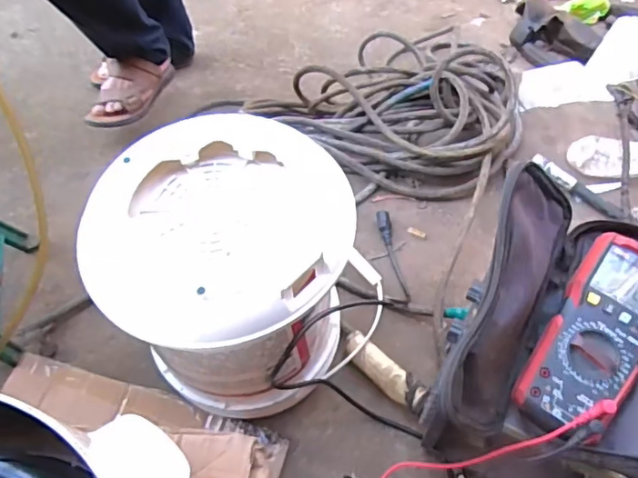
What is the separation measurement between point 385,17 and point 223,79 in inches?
20.54

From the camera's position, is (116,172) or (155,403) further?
(155,403)

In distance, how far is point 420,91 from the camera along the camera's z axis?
1009 mm

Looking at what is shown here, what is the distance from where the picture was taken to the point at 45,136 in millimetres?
1124

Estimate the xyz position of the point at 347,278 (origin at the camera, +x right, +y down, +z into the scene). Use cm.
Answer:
(4.2, 5.9, 80.8)

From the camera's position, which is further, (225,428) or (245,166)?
(225,428)

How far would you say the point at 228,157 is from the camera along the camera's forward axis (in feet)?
1.89

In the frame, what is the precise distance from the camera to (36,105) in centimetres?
117.2

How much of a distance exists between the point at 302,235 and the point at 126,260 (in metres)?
0.16

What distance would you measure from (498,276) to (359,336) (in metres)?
0.33

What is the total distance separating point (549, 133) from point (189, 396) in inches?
30.69

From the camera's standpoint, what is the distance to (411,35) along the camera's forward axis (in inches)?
57.13

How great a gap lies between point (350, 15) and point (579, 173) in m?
0.87

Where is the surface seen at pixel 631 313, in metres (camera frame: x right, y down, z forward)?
(0.277, 0.066, 0.474)

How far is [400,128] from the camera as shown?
98.0 cm

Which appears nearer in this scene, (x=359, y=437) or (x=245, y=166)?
(x=245, y=166)

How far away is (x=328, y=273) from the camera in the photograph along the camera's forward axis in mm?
491

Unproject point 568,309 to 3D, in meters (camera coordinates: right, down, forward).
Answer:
(0.225, 0.064, 0.482)

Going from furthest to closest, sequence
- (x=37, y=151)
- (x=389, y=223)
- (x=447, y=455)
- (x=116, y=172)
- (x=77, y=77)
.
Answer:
(x=77, y=77), (x=37, y=151), (x=389, y=223), (x=447, y=455), (x=116, y=172)

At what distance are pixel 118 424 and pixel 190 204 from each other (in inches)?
8.40

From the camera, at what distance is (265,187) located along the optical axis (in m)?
0.55

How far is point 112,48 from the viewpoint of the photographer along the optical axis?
3.478 feet

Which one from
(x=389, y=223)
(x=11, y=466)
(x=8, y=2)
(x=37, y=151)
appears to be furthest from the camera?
(x=8, y=2)
